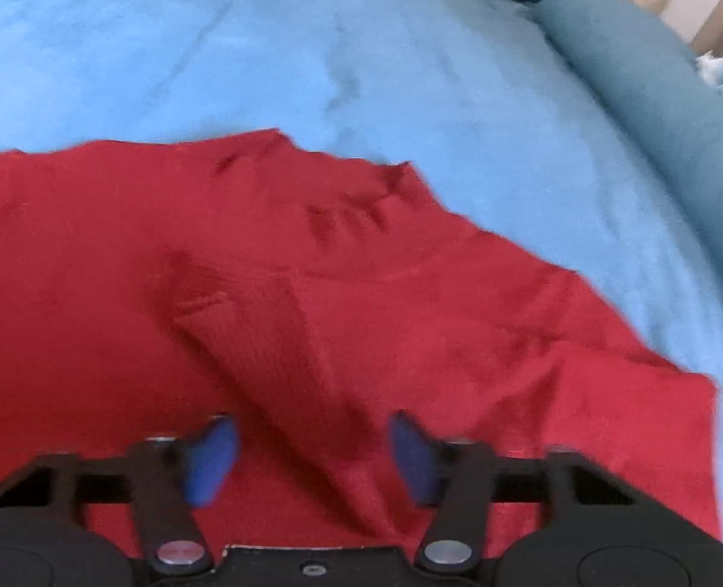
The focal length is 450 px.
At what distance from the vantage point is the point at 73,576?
0.144 feet

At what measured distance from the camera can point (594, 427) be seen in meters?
0.202

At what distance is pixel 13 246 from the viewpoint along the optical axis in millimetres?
138

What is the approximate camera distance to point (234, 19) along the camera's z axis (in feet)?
1.047

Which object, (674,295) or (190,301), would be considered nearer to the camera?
(190,301)

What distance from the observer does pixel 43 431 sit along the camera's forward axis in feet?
0.363

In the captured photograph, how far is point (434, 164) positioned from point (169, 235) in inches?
7.23

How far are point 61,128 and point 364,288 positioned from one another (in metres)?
0.176

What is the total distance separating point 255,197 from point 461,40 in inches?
18.00

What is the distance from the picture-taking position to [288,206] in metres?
0.210

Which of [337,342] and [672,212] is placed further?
[672,212]

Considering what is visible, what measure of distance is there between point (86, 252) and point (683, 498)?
0.347 m

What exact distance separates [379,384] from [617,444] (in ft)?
0.475

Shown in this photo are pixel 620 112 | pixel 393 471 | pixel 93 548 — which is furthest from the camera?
pixel 620 112

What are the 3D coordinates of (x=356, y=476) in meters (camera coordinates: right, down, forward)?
(-0.001, 0.062, 0.144)

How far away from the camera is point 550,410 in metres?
0.190

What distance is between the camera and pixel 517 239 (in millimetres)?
279

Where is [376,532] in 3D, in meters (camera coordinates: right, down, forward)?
(0.007, 0.081, 0.138)

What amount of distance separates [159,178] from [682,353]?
0.390 m

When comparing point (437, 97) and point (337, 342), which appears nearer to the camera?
point (337, 342)

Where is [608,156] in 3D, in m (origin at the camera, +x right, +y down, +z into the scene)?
(0.305, -0.169, 0.472)

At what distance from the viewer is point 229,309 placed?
15.9cm

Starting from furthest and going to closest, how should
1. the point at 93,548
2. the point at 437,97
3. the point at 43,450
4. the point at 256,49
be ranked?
the point at 437,97 → the point at 256,49 → the point at 43,450 → the point at 93,548
